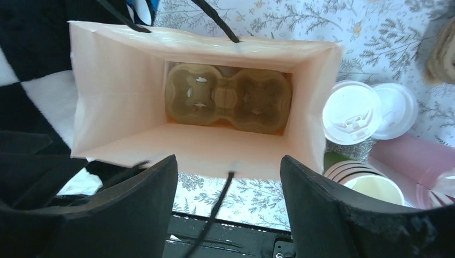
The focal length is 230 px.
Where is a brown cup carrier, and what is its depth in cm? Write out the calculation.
Pixel: (228, 98)
Opposite edges: (225, 124), (230, 73)
Span in the image = √((230 − 225)² + (124 − 73)²) = 51 px
True span ≈ 9.1 cm
Depth = focal length × true span / span in the image = 230 × 9.1 / 51 = 41.0 cm
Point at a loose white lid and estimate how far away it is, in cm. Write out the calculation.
Pixel: (396, 110)
Opposite edges: (394, 138), (395, 83)
Span in the image = √((395 − 394)² + (138 − 83)²) = 55 px
True span ≈ 8.9 cm
Depth = focal length × true span / span in the image = 230 × 8.9 / 55 = 37.2 cm
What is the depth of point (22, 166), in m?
0.204
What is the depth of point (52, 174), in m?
0.228
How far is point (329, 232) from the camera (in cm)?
7.7
